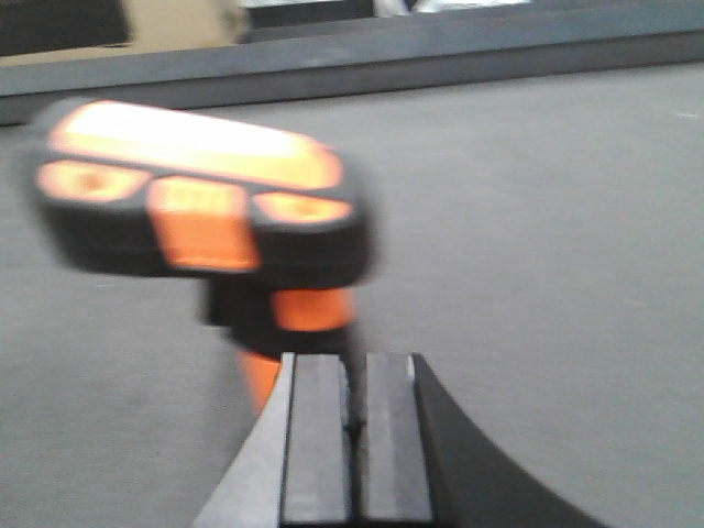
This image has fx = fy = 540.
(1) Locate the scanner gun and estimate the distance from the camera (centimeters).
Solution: <199, 209>, 16 centimetres
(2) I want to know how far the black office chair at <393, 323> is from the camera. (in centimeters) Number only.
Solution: Not visible.
